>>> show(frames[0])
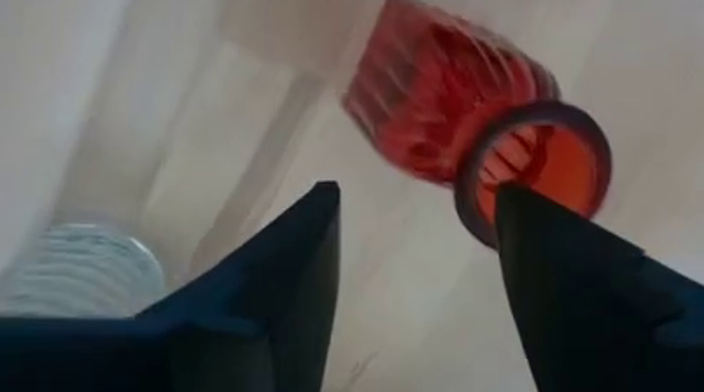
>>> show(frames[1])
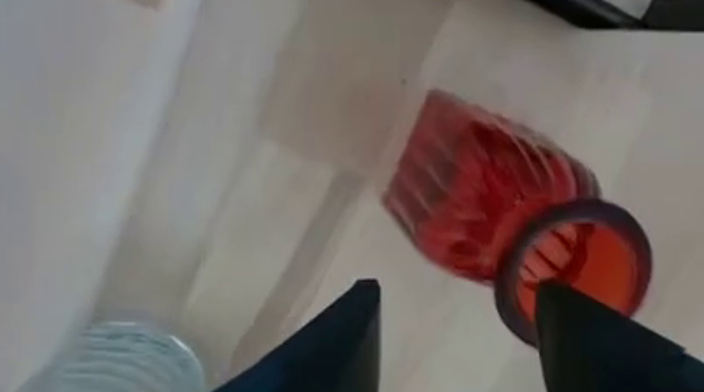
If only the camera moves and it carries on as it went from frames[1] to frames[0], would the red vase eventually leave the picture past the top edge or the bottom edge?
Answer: The top edge
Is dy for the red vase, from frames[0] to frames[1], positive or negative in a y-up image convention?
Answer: Negative
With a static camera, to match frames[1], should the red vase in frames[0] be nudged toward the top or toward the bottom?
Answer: Toward the bottom
